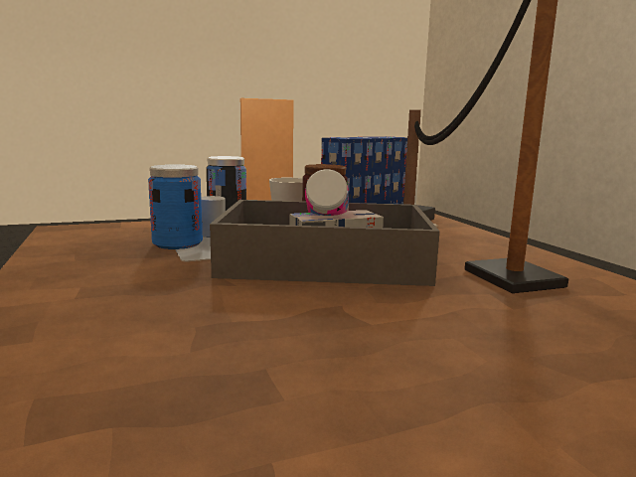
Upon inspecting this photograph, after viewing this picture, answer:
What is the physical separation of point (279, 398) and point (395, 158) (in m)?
0.77

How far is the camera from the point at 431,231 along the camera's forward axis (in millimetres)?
636

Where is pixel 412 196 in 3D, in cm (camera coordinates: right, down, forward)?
(18.4, -8.2, 95.5)

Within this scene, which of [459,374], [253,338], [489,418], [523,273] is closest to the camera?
[489,418]

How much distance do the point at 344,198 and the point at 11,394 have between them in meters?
0.46

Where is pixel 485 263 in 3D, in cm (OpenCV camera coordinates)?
(24.3, 3.7, 71.4)

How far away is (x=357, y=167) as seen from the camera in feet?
3.23

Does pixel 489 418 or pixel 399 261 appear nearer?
pixel 489 418

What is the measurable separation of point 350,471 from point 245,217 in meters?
0.58

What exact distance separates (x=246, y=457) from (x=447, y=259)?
0.54 m

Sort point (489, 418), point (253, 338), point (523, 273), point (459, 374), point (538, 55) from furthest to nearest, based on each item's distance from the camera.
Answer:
1. point (523, 273)
2. point (538, 55)
3. point (253, 338)
4. point (459, 374)
5. point (489, 418)

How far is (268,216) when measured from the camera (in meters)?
0.84

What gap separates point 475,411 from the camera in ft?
1.23

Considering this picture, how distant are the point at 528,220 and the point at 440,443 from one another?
41.8 cm

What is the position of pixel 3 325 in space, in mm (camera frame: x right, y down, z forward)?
(-325, 90, 508)

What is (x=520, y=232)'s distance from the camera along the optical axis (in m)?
0.67

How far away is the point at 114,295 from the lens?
59.8cm

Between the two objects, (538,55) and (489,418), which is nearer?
(489,418)

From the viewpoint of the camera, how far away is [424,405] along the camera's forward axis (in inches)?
15.05

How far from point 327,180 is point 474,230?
1.399 feet

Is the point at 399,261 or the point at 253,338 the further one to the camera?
the point at 399,261

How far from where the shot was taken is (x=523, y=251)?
2.216ft

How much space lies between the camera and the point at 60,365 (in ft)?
1.42
